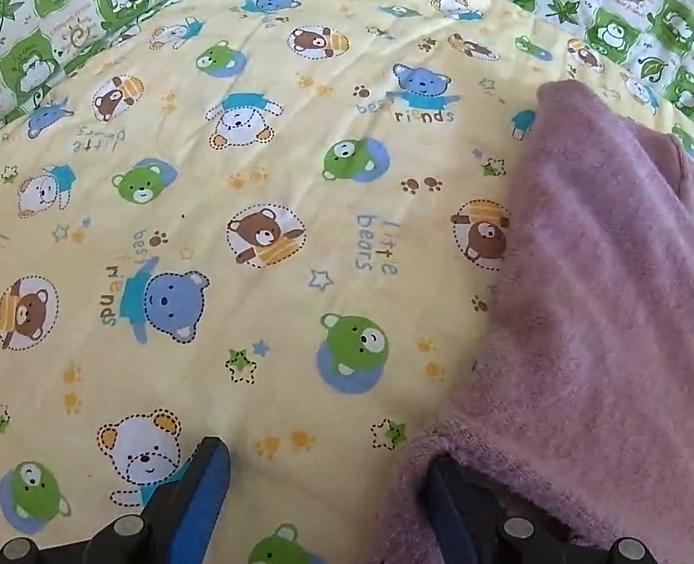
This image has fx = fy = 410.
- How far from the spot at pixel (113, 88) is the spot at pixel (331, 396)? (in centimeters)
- 22.0 centimeters
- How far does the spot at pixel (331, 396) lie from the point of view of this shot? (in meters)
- 0.130 meters
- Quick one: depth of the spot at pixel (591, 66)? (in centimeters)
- 23.5 centimeters
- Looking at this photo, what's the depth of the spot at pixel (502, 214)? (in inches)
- 6.6 inches
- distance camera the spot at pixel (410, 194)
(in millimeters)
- 173 millimeters
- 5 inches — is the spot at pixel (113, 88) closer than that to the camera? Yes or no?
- no
